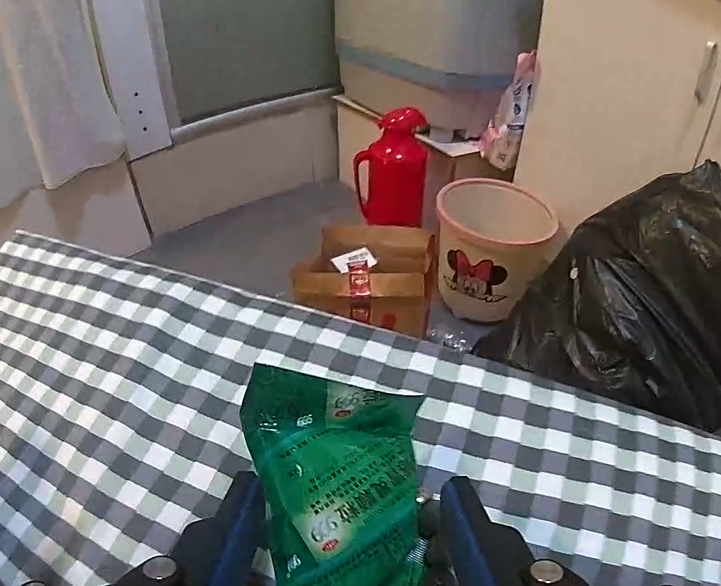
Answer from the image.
The range offset of point (249, 90) beyond point (544, 489) is 941 mm.
Seen from the camera, point (230, 378) lies at a depth of 177 mm.
From the camera's viewpoint, the closer of point (588, 576) and point (501, 65) is point (588, 576).
Measured point to point, point (344, 100) and point (249, 90) are 252 mm apart.
Out of point (344, 100) and point (703, 178), the one further from the camera is point (344, 100).
Measured point to point, point (544, 489) and point (703, 178) are 568 mm apart.
The distance from point (501, 65) to point (588, 576) is 903 mm.
